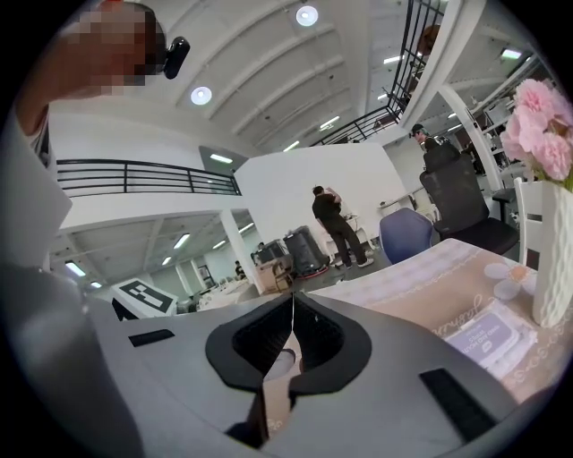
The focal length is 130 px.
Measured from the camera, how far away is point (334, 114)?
526.9 cm

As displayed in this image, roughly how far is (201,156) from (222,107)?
1814mm

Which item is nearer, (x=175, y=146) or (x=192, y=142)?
(x=175, y=146)

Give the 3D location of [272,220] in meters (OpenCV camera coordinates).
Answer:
(-0.425, -0.165, 3.355)

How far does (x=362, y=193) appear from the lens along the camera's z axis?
102.68 inches

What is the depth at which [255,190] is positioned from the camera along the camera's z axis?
347.6 cm

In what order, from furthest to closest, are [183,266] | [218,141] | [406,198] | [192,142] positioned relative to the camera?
[183,266]
[218,141]
[192,142]
[406,198]

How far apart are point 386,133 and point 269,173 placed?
380.8 centimetres

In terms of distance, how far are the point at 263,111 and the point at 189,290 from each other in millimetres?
8009

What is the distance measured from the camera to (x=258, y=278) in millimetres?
2922

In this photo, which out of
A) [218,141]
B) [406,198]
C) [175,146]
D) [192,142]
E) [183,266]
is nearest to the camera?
[406,198]

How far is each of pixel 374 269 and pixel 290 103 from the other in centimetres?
608.7

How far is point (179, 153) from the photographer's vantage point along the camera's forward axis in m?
2.643

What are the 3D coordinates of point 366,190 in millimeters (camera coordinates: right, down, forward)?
(1615, -778, 2570)

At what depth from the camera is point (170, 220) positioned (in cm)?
251.6

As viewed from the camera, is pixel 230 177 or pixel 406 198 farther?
pixel 230 177

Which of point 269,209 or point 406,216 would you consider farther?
point 269,209

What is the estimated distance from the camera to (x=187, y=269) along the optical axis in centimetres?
518.3

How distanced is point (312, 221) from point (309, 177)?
100.7cm

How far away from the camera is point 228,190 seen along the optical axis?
3526 millimetres

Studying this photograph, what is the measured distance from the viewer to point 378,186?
247.4cm

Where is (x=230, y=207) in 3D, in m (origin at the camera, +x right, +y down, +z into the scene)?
(-1.486, -0.481, 3.226)

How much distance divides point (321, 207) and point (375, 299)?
2.069 meters
